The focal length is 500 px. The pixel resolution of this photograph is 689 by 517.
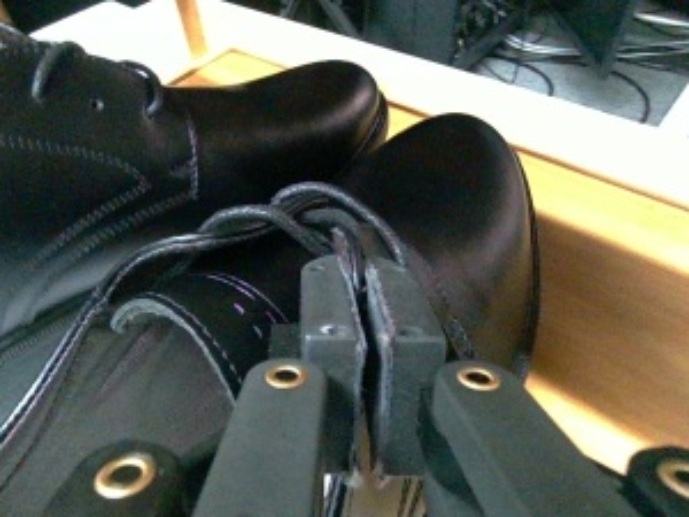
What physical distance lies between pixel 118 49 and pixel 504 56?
5.298 ft

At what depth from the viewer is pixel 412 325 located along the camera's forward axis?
0.08 metres

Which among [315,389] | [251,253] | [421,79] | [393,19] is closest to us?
[315,389]

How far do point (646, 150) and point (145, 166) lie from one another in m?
0.28

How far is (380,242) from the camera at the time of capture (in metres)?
0.12

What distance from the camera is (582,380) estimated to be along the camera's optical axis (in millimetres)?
209

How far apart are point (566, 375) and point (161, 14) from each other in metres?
0.48

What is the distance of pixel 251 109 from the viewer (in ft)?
0.66

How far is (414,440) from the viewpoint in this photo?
0.255 feet

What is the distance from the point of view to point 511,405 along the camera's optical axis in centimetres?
6.5

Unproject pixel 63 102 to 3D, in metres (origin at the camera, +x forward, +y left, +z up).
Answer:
(0.142, 0.084, 0.047)

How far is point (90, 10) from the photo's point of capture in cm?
50.1

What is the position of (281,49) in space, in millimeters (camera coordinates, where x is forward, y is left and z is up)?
(406, 52, 172)

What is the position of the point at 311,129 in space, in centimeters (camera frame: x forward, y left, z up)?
(22.0, 1.5, 5.7)

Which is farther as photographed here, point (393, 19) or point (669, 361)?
point (393, 19)

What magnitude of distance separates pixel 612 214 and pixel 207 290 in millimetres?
233

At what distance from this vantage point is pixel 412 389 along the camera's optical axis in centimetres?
7.6

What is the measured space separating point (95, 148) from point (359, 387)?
0.12 meters

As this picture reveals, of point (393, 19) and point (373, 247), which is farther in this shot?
point (393, 19)

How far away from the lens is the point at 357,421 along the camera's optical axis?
0.259 ft

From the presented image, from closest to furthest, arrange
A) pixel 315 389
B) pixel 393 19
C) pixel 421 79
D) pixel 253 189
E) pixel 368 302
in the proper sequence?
pixel 315 389, pixel 368 302, pixel 253 189, pixel 421 79, pixel 393 19

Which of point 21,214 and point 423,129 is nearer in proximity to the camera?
point 21,214

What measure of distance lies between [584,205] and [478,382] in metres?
0.23
